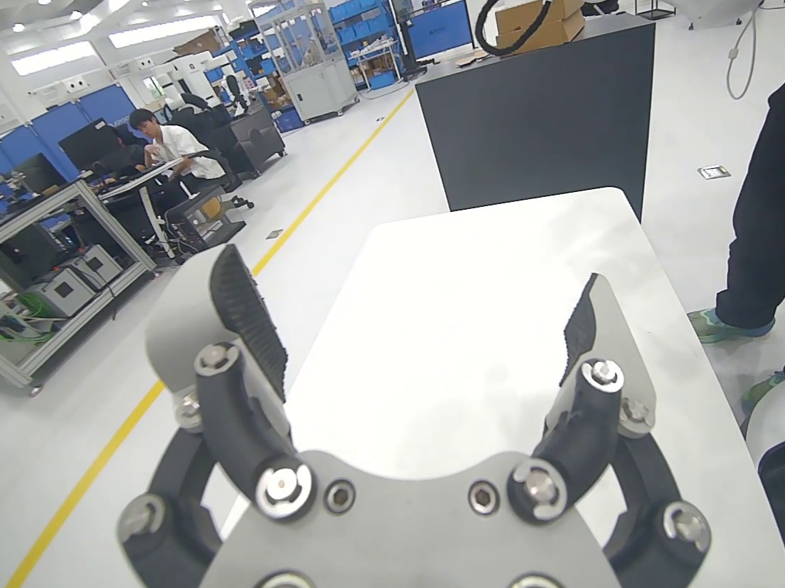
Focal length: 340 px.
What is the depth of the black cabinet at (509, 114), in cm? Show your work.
Actual size ≈ 75.0 cm
Endpoints: (422, 111), (650, 121)
Size in the image = √((650 - 422)² + (121 - 111)²) = 228 px
Distance from the camera = focal length · actual size / size in the image = 340 · 75.0 / 228 = 111.8 cm
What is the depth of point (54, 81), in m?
5.162
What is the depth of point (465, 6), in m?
5.318
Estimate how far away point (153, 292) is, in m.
2.568
